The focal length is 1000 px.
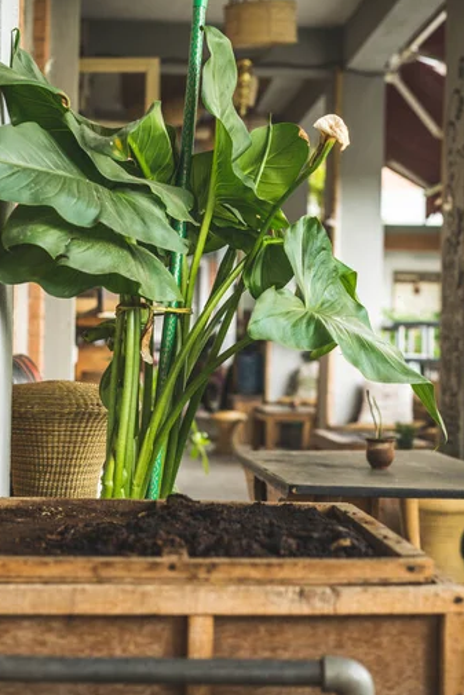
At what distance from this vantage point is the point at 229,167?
1.95 m

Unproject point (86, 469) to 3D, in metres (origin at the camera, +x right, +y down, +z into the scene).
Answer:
(-0.36, 0.30, 2.46)

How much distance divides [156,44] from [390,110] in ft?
12.0

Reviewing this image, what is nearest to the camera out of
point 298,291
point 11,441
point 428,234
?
point 298,291

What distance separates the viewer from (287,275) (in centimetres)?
216

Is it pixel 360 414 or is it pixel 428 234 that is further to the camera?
pixel 428 234

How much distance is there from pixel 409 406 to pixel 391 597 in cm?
714

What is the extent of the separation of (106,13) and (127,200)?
6.82 m

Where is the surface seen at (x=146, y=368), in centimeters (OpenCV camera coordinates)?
(-18, 4, 211)

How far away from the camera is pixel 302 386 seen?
10154 mm

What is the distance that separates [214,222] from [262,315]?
52 cm

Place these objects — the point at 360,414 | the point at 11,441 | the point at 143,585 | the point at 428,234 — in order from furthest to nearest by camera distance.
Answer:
the point at 428,234 → the point at 360,414 → the point at 11,441 → the point at 143,585

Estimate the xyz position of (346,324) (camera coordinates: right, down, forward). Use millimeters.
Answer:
(214, -44, 1876)

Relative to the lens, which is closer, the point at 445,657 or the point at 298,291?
the point at 445,657

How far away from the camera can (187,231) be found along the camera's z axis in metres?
2.22

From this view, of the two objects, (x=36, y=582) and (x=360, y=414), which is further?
(x=360, y=414)

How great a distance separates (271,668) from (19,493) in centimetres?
147

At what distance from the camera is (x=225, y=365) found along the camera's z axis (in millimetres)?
12941

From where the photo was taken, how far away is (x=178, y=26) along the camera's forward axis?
828 centimetres

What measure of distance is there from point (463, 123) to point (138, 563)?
418 cm

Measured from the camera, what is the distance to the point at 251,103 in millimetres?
6871

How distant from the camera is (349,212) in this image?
8434 mm

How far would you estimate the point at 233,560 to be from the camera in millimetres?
1289
